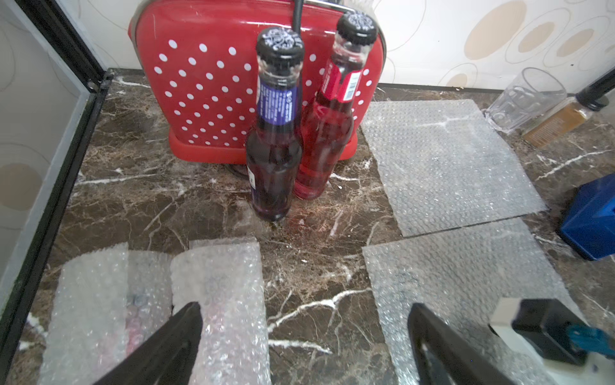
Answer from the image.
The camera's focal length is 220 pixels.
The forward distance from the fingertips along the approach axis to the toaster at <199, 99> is 18 cm.
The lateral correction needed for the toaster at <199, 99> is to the left.
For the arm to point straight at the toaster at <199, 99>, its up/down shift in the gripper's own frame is 7 cm up.
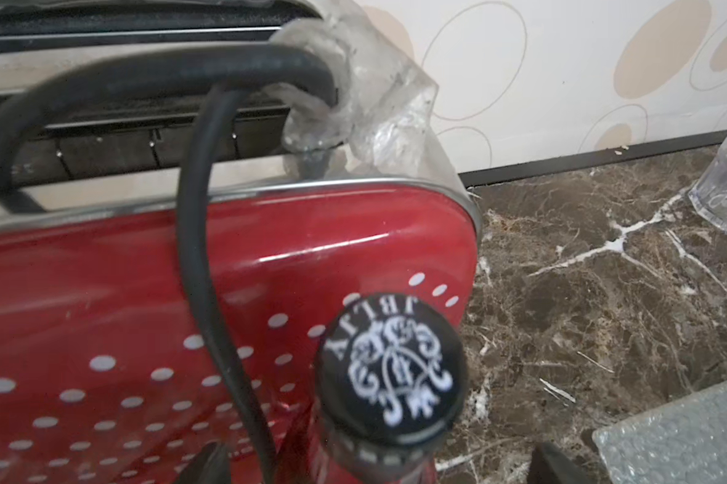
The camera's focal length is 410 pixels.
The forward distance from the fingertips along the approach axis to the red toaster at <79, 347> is 2 cm.
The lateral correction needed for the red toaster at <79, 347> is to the left.
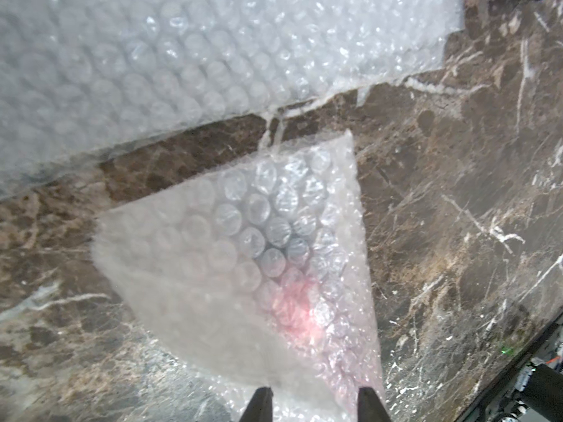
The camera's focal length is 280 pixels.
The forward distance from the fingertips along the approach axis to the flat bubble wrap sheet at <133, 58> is 6 cm.
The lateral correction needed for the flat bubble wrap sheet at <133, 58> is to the left.
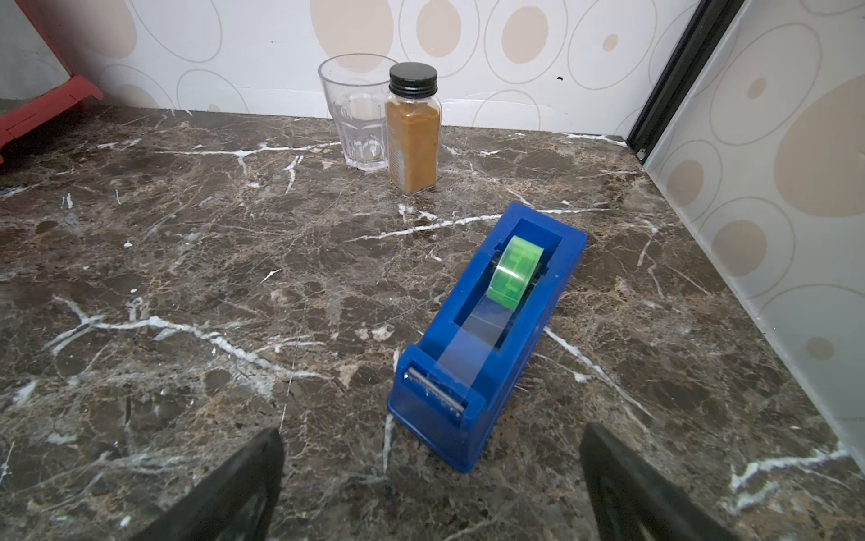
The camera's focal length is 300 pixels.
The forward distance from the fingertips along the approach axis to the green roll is 9 cm.
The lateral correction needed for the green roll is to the right.
